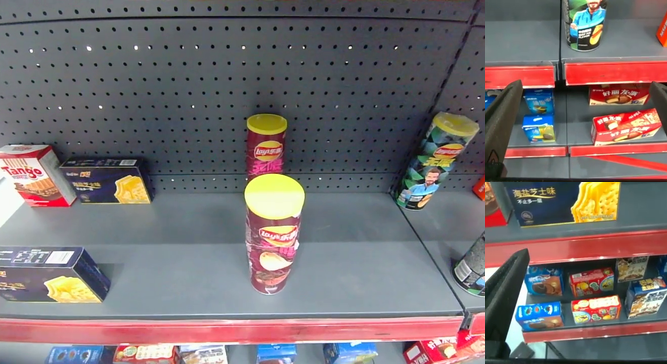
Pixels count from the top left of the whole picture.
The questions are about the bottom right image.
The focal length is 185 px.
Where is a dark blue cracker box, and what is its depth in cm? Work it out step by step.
Location: (563, 193)
Opposite edges: (508, 196), (618, 196)
Apparent size = 618 - 508 = 110 px
Real size ≈ 15.6 cm
Depth = focal length × real size / apparent size = 185 × 15.6 / 110 = 26.2 cm
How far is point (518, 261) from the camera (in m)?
0.108
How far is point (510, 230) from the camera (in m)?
0.306
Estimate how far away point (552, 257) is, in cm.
30.2
